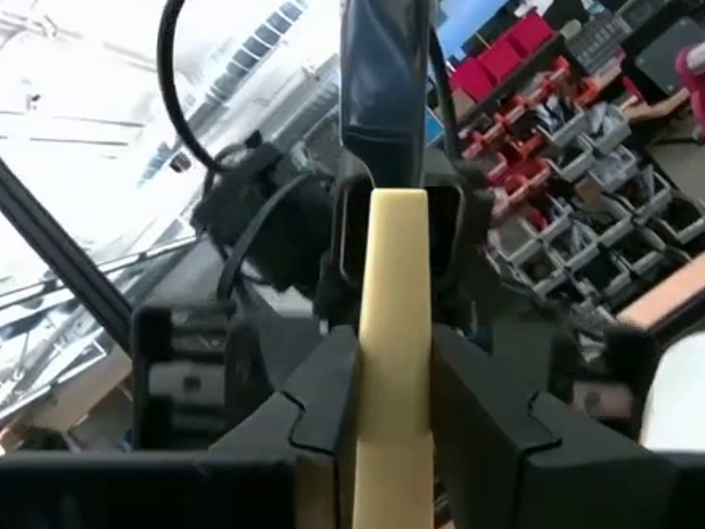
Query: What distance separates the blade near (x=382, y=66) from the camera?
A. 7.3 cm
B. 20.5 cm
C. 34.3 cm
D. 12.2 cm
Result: D
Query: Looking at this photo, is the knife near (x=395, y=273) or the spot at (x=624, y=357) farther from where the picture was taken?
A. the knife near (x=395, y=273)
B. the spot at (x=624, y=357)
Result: B
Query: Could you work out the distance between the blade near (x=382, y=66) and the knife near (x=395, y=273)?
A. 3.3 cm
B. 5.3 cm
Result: B
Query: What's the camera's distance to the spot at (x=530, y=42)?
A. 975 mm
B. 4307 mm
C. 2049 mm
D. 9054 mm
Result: C
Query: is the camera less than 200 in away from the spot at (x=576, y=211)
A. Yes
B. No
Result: A
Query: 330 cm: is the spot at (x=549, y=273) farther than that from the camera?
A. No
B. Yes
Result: A
